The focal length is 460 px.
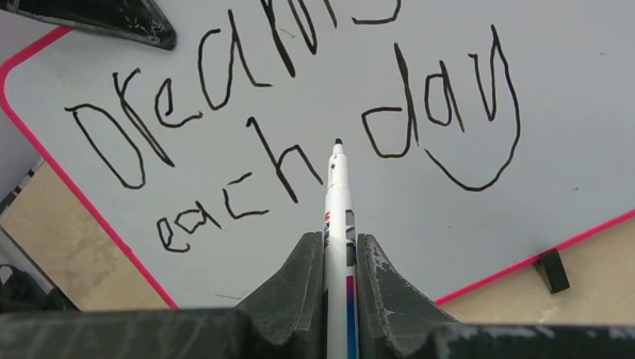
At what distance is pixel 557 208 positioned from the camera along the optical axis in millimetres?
317

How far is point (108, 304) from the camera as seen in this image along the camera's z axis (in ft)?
1.719

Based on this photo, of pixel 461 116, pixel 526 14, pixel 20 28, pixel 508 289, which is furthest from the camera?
pixel 20 28

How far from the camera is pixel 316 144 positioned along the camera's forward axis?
30.2cm

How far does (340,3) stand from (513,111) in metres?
0.128

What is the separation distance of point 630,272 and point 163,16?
36.3cm

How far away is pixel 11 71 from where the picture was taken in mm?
294

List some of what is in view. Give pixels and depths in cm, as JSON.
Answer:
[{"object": "white marker", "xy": [338, 202], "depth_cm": 15.3}]

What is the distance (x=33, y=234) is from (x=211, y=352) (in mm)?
704

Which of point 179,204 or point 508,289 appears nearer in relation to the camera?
point 179,204

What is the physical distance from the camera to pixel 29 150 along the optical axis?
741mm

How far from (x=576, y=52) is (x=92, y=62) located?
29.7 cm

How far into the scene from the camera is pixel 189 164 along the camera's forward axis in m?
0.313

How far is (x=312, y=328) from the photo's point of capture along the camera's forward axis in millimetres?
74

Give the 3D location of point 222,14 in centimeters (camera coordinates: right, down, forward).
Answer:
(-5.5, -9.7, 27.2)

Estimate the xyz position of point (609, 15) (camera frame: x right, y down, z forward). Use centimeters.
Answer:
(17.5, -9.8, 26.0)

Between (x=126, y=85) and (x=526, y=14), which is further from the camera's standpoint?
(x=126, y=85)

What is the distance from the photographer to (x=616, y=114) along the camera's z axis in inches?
11.19
